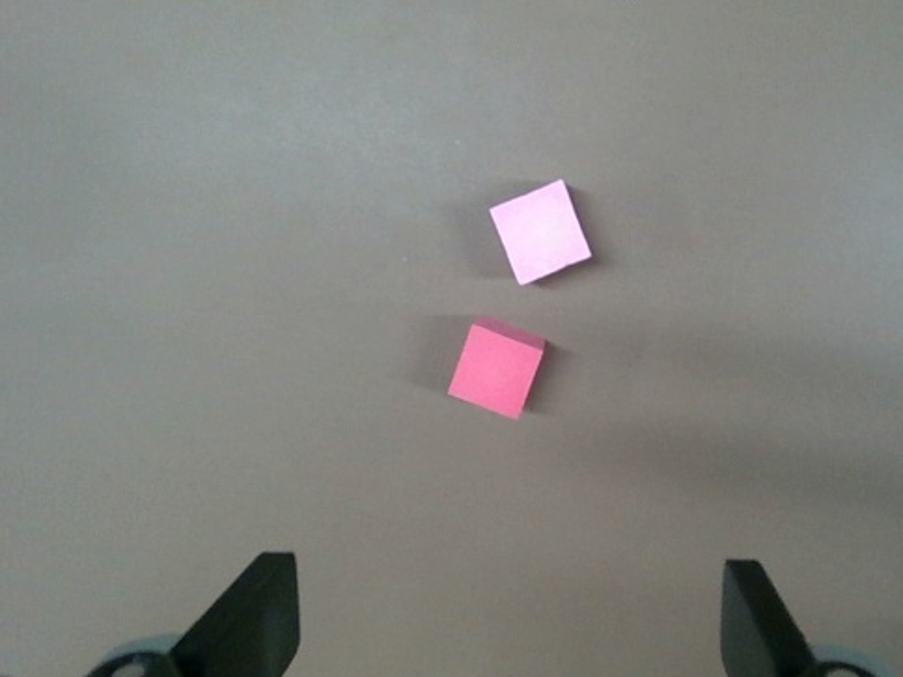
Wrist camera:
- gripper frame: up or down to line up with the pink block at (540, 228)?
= up
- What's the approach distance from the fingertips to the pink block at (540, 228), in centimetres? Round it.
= 40
